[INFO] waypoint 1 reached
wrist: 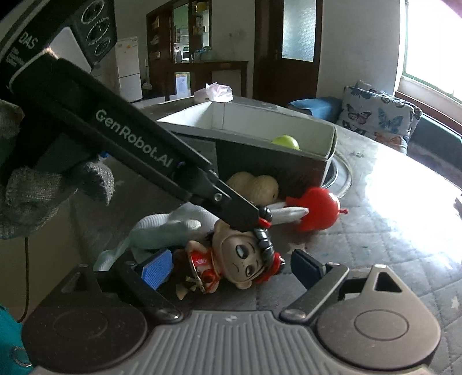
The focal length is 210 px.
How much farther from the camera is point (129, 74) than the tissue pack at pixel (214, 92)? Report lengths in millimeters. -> 2710 mm
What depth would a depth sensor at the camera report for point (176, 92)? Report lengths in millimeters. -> 3686 mm
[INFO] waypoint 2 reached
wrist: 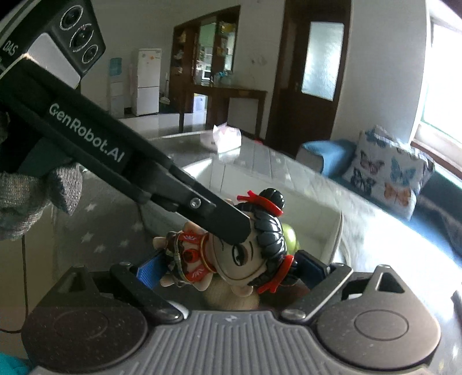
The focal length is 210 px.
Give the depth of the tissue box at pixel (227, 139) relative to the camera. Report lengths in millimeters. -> 667 mm
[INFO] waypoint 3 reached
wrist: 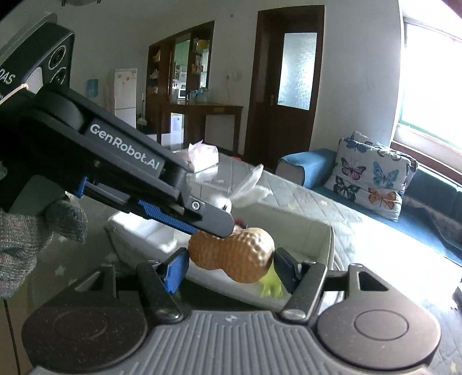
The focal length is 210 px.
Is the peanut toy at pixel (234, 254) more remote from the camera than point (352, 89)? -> No
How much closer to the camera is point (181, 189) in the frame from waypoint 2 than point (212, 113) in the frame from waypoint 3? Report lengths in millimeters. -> 2195 mm
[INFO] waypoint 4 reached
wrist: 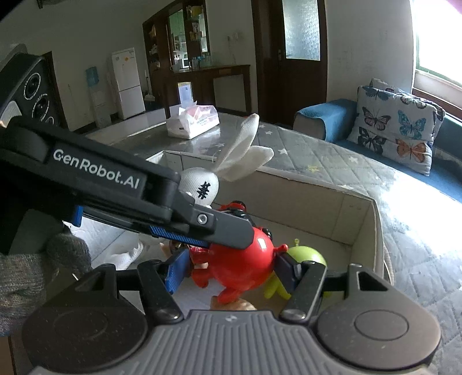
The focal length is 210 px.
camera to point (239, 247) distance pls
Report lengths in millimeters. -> 125 mm
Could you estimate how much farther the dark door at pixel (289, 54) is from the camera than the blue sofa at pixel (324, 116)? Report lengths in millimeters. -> 928 mm
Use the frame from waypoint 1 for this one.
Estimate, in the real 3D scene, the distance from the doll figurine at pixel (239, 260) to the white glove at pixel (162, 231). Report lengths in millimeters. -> 77 mm
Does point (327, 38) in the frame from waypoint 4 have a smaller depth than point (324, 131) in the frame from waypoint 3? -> Yes
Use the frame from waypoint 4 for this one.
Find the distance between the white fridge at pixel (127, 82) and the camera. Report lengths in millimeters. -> 3300 mm
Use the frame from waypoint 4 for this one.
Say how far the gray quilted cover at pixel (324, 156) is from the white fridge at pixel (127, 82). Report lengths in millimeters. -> 4204 mm
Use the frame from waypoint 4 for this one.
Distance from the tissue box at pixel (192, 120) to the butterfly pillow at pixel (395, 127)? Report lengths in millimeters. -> 1253 mm
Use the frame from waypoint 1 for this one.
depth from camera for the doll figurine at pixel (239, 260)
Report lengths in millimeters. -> 158 mm
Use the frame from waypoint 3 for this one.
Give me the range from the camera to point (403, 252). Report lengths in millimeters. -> 353 mm
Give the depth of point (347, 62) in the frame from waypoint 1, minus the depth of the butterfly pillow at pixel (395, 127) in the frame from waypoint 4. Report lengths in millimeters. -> 466 mm
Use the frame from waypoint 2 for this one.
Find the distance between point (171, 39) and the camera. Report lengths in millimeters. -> 3541 mm
